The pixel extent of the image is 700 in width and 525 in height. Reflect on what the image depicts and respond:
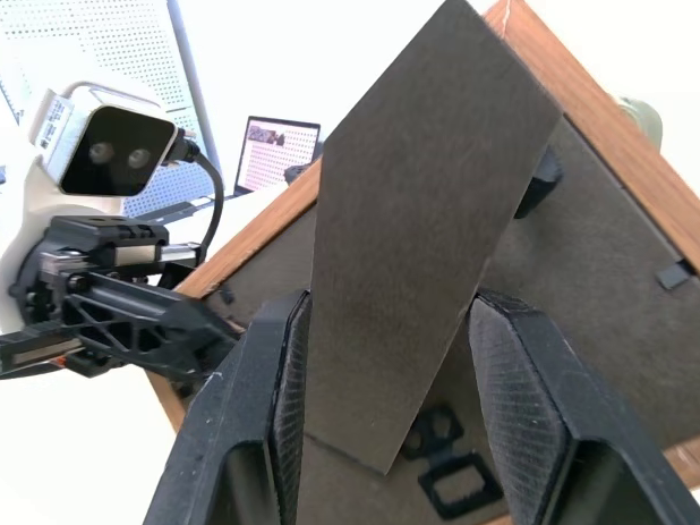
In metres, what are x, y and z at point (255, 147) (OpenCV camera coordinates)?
(-0.213, -0.258, 1.001)

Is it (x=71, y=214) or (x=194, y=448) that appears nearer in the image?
(x=194, y=448)

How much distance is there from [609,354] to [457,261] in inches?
2.03

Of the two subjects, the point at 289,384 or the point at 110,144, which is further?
the point at 110,144

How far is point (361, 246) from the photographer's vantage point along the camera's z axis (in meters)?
0.11

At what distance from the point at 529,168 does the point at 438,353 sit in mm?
50

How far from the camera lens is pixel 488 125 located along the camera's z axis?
91 mm

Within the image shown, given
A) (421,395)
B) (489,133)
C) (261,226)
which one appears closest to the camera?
(489,133)

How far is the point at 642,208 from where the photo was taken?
0.360ft

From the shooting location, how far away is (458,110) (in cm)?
9.2

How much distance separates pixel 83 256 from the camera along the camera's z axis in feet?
0.54

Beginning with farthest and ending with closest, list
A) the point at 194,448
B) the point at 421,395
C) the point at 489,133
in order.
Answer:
the point at 421,395, the point at 489,133, the point at 194,448

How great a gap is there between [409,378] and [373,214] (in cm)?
4.7

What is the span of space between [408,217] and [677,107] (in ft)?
1.88

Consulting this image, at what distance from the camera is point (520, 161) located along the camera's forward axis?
0.09 m

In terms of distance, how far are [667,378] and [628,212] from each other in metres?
0.04

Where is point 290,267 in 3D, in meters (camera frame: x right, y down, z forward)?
(-0.022, 0.002, 0.163)

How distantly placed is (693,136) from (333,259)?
57.9cm

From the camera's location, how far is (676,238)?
0.11 meters

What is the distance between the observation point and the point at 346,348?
0.12 metres

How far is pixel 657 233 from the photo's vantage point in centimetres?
10.8

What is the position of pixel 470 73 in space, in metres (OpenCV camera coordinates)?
(0.024, -0.038, 0.089)
